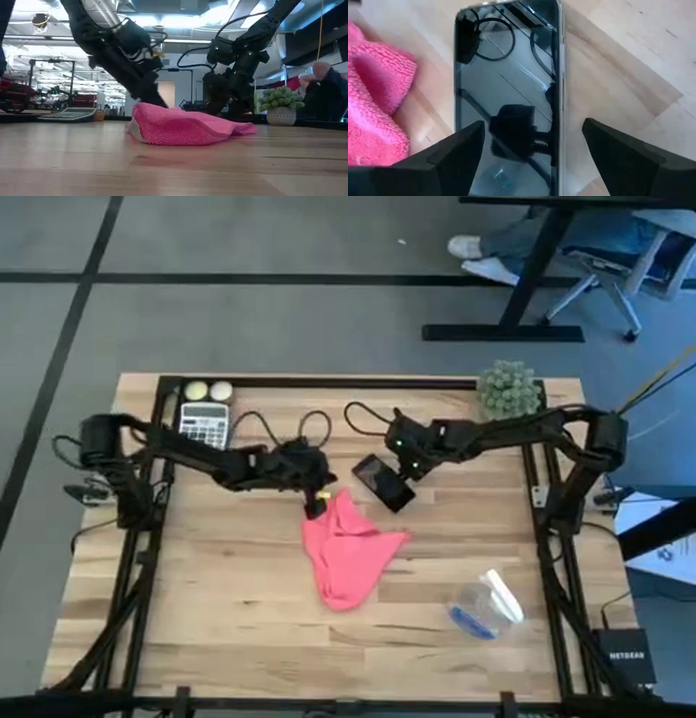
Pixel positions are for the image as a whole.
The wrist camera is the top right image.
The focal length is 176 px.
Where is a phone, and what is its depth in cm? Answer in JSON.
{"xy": [511, 82], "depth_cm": 10.8}
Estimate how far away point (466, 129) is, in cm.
8.6
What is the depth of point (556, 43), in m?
0.099
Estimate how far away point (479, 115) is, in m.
0.112
